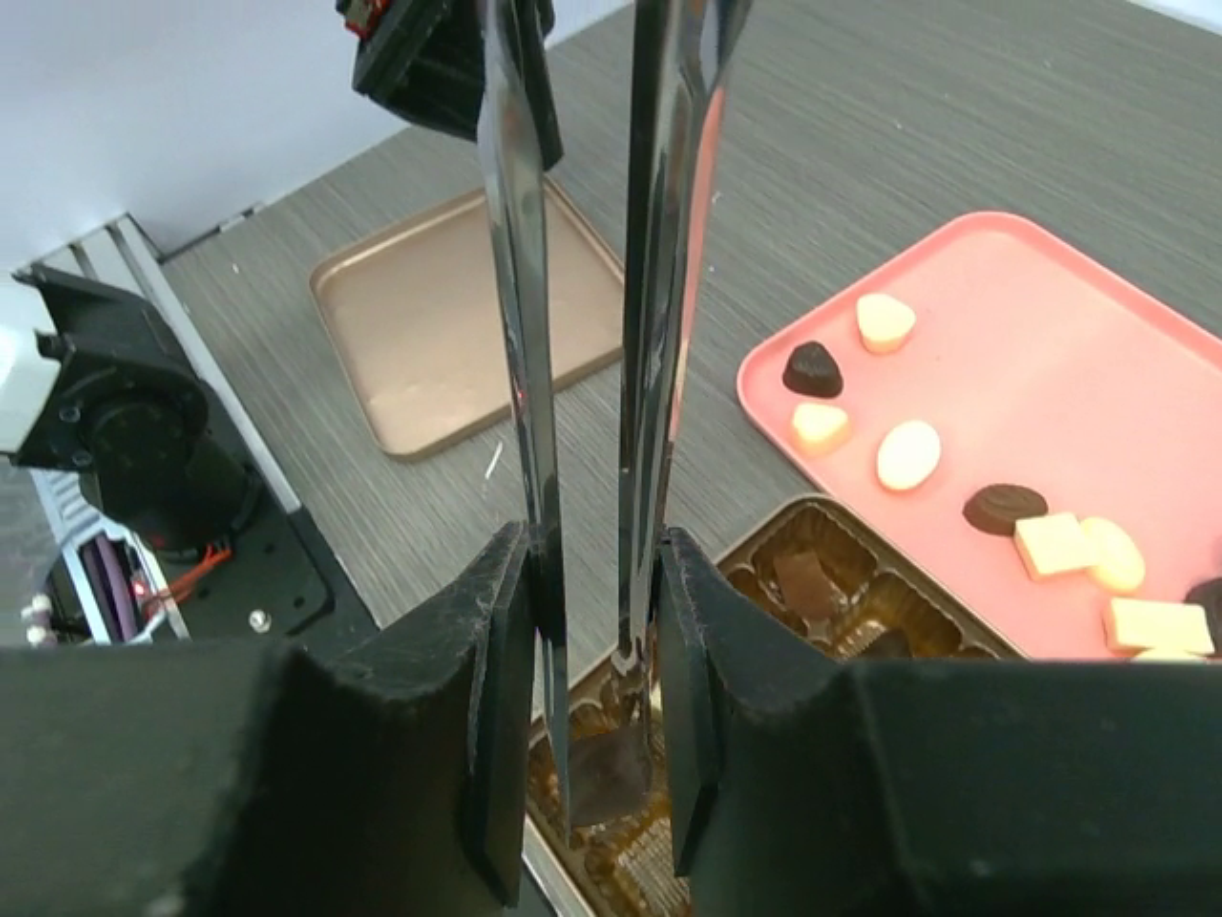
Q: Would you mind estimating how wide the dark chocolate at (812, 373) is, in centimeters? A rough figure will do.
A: 3 cm
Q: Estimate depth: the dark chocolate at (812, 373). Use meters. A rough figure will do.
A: 0.41 m
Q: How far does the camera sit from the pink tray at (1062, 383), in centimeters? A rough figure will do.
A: 40 cm
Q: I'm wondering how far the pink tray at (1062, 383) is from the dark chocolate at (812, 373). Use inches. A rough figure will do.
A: 5 in
